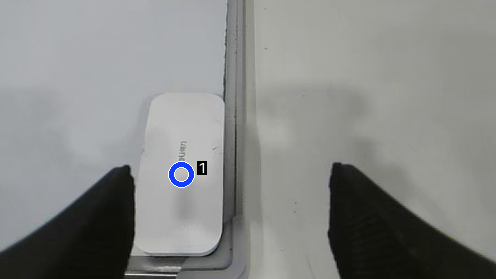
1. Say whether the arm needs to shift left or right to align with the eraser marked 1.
left
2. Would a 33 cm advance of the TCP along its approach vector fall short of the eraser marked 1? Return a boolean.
false
